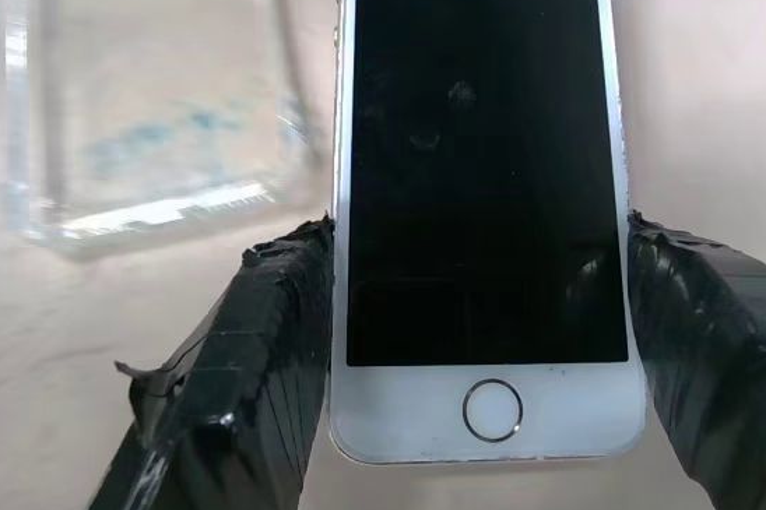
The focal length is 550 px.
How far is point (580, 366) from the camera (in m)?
0.094
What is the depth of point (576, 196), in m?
0.101
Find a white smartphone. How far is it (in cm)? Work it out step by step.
Location: (482, 336)
Endpoints: (336, 165), (624, 165)
Apparent size = 624 - 336 = 288 px
Actual size ≈ 5.4 cm
Distance = focal length × actual size / apparent size = 550 × 5.4 / 288 = 10.3 cm
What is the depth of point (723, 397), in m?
0.066
